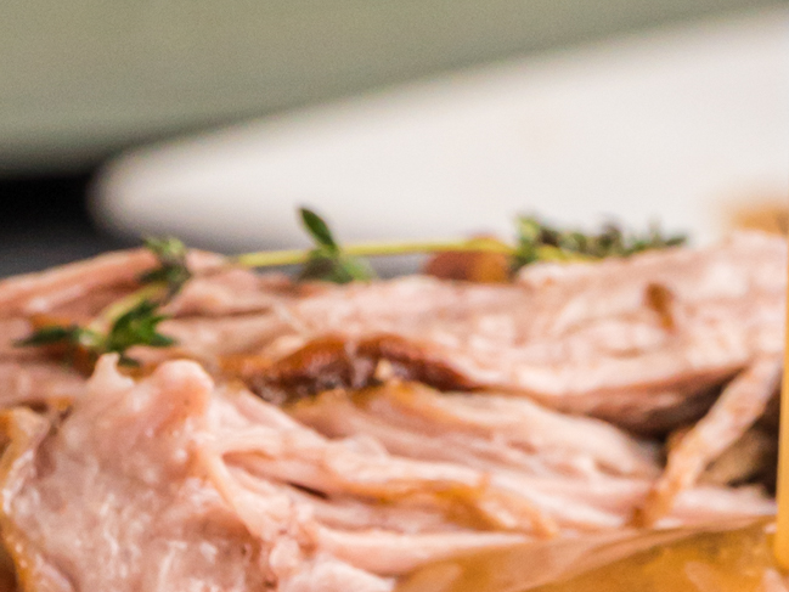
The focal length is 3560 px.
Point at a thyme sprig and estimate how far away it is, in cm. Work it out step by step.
Location: (322, 266)
Edges: (27, 338), (677, 234)
Size in the image = √((677 − 27)² + (338 − 234)²) = 658 px
Real size ≈ 8.7 cm
Depth = focal length × real size ÷ size in the image = 3560 × 8.7 ÷ 658 = 47.1 cm
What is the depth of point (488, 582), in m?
0.414
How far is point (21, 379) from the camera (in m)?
0.439
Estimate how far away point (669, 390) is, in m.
0.458
